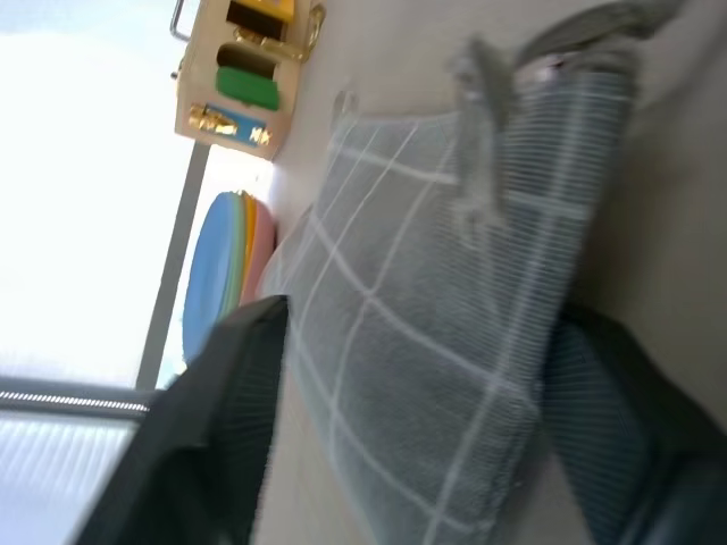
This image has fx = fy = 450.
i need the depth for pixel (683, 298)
I'd say 7.6 centimeters.
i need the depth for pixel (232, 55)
I'd say 53.8 centimeters.
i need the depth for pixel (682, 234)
I'd say 7.9 centimeters.
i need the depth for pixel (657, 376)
I'd say 7.1 centimeters.
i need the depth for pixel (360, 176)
I'd say 19.8 centimeters.
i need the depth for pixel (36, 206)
I'd say 78.6 centimeters.
